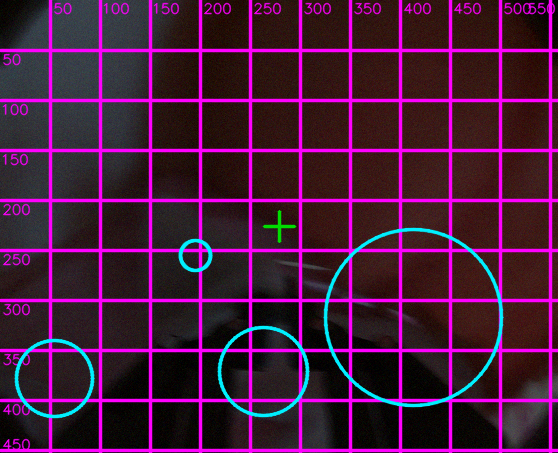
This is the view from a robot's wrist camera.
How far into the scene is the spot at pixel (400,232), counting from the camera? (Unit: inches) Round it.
Around 9 inches.
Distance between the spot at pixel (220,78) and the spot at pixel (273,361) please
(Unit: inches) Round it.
Around 14 inches.
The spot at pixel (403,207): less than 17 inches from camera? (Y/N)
Y.
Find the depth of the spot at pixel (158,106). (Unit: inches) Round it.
Around 10 inches.
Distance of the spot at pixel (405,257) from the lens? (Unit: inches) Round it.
Around 10 inches.
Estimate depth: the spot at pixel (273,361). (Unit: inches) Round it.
Around 9 inches.
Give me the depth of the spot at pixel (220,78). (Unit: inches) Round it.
Around 9 inches.
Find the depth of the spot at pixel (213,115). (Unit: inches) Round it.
Around 10 inches.
